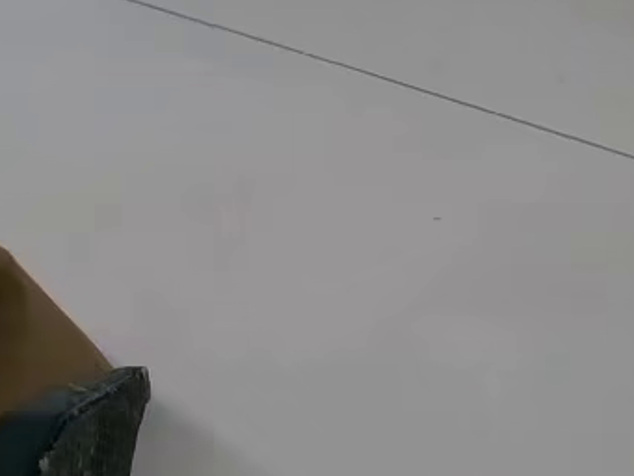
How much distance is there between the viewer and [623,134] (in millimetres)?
269

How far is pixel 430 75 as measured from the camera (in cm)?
30.1

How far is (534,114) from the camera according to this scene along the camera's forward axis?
0.28m

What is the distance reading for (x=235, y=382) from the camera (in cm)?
17.9

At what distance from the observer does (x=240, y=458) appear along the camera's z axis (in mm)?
162

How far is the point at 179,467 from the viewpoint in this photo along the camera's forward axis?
159mm
